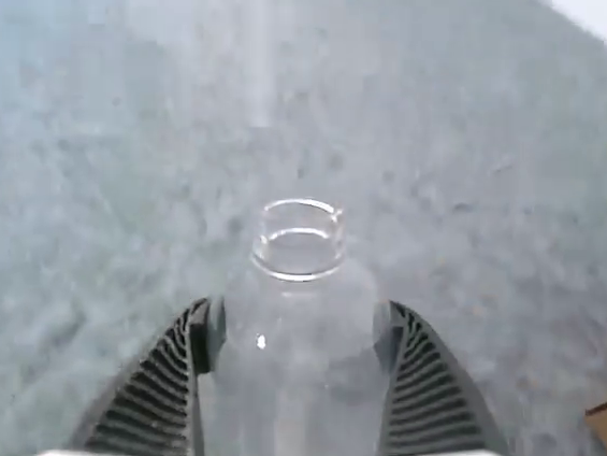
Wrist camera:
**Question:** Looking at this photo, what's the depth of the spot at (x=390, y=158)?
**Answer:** Roughly 0.303 metres.

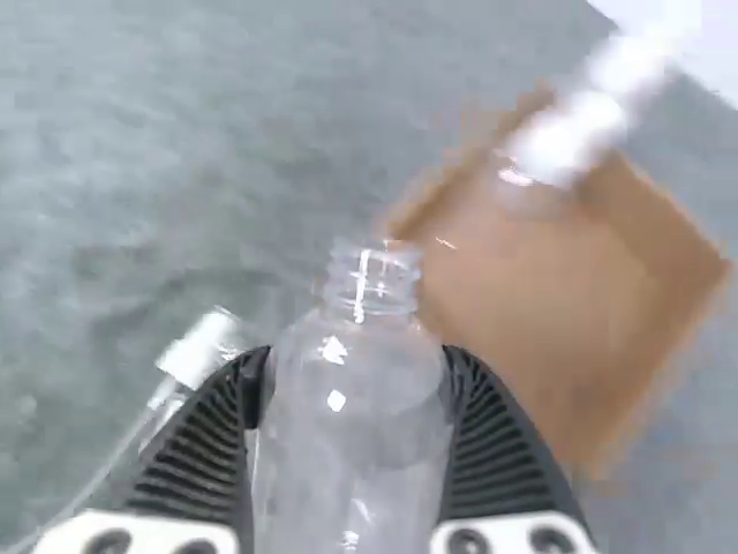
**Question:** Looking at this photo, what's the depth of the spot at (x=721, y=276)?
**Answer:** Roughly 0.307 metres.

